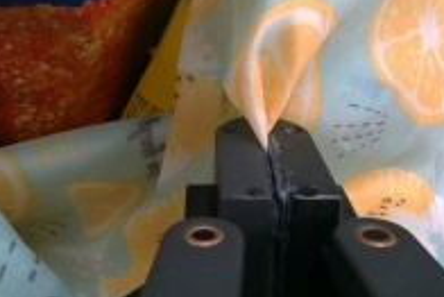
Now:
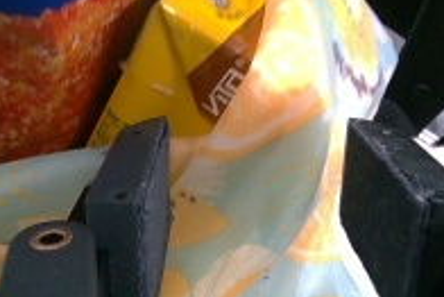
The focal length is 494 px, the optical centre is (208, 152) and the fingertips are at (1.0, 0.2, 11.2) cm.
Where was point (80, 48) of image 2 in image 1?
[114, 35]
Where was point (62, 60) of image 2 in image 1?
[98, 46]
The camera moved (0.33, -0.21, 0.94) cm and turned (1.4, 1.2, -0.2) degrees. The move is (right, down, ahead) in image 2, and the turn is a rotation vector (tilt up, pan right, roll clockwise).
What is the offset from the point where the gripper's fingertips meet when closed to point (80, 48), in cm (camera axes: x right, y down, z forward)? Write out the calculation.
Match in image 1: (114, 35)
Lens distortion: small
With the camera's turn undone = (114, 35) rotated by (-1.4, -1.2, 0.2) degrees = (104, 47)
Shift in x = 104 − 80 = 24 px
Pixels from centre = 104 − 208 = -104 px
Depth = (focal length × move right − pixels from centre × move ahead) / shift = (494 × 0.33 − (-104) × 0.94) / 24 = (163.02 − (-97.76)) / 24 = 260.78 / 24 = 10.9 cm
Right of the camera = (x − centre x) × depth / focal length = (80 − 208) × 10.9 / 494 = -2.8 cm
Down from the camera = (y − centre y) × depth / focal length = (48 − 152) × 10.9 / 494 = -2.3 cm
Offset = (right, down, depth) − fingertips = (-2.8, -2.3, 10.9) − (1.0, 0.2, 11.2) = (-3.8, -2.5, -0.3) cm
Between the fingers? no
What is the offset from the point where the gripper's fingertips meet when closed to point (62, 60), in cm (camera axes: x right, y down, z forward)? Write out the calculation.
Match in image 1: (98, 46)
Lens distortion: small
With the camera's turn undone = (98, 46) rotated by (-1.4, -1.2, 0.2) degrees = (88, 58)
Shift in x = 88 − 62 = 26 px
Pixels from centre = 88 − 208 = -120 px
Depth = (focal length × move right − pixels from centre × move ahead) / shift = (494 × 0.33 − (-120) × 0.94) / 26 = (163.02 − (-112.8)) / 26 = 275.82 / 26 = 10.6 cm
Right of the camera = (x − centre x) × depth / focal length = (62 − 208) × 10.6 / 494 = -3.1 cm
Down from the camera = (y − centre y) × depth / focal length = (60 − 152) × 10.6 / 494 = -2.0 cm
Offset = (right, down, depth) − fingertips = (-3.1, -2.0, 10.6) − (1.0, 0.2, 11.2) = (-4.1, -2.2, -0.6) cm
Between the fingers? no
